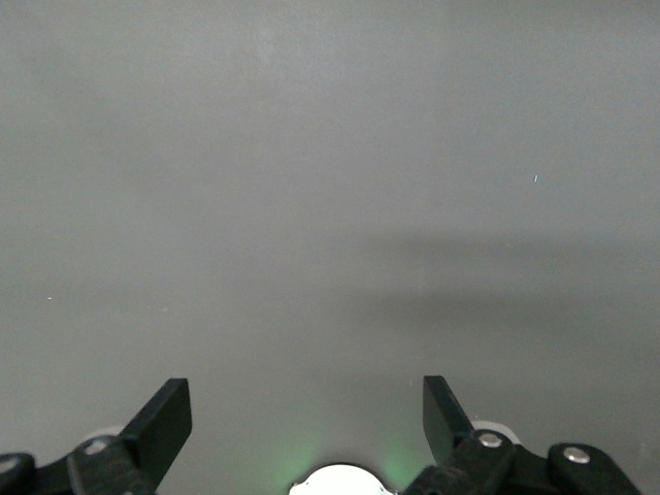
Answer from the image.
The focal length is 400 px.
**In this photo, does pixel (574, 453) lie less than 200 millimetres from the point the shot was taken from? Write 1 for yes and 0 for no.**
1

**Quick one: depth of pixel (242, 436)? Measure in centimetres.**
66.2 centimetres

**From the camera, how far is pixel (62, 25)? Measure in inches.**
19.5 inches

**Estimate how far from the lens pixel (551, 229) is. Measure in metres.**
0.519 metres

